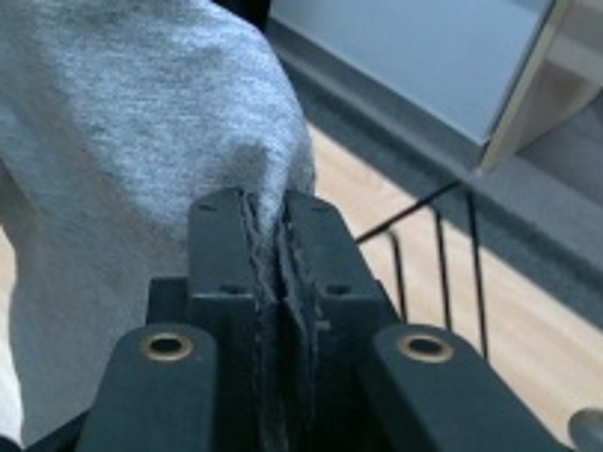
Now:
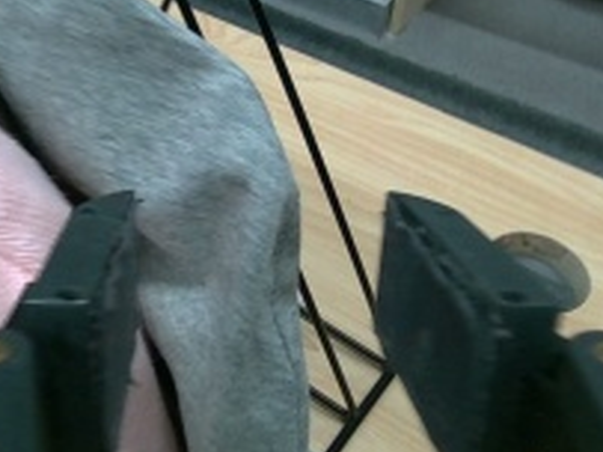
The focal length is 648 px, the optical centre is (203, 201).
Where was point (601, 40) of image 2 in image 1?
out of view
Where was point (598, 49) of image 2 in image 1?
out of view
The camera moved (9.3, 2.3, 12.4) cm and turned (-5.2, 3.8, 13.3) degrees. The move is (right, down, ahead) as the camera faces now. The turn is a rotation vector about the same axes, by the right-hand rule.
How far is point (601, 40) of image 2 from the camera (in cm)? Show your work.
In image 1: out of view, so can't triangulate
Depth ≈ 141.0 cm
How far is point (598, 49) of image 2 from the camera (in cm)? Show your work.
In image 1: out of view, so can't triangulate
Depth ≈ 138.9 cm
